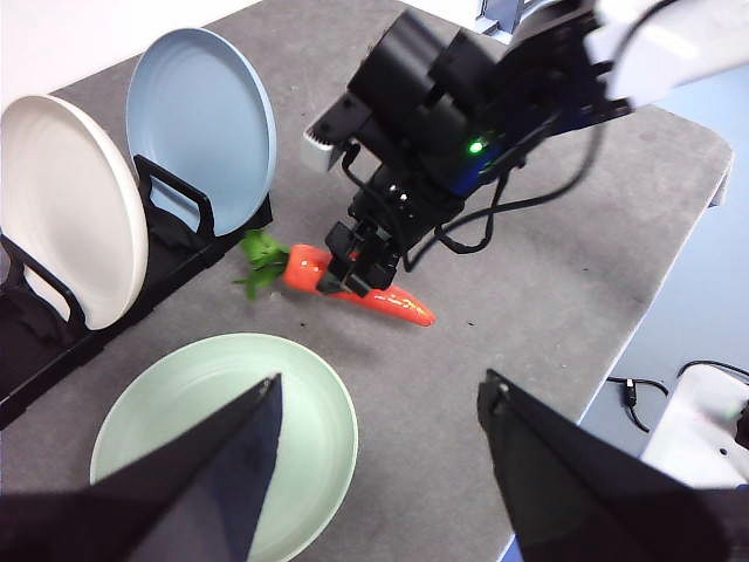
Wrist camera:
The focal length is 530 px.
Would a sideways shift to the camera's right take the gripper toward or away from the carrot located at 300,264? away from
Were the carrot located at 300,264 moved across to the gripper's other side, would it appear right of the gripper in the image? yes
